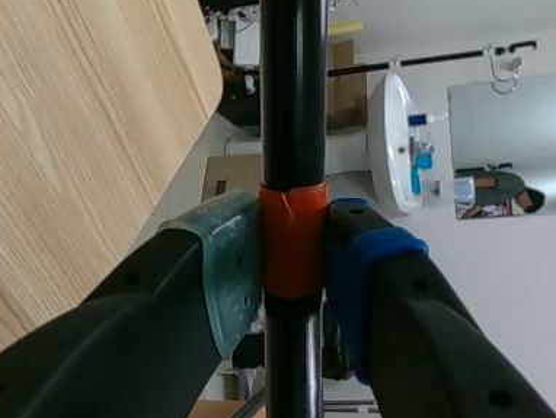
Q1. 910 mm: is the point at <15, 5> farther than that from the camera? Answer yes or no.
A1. No.

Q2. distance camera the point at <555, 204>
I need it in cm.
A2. Approx. 228.2 cm.

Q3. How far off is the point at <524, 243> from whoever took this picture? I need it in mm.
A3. Approx. 2305 mm.

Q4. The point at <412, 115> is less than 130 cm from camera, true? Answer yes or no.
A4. No.

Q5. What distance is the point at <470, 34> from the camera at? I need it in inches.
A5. Approx. 94.6 in.

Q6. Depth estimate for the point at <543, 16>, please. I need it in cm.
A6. Approx. 221.7 cm.

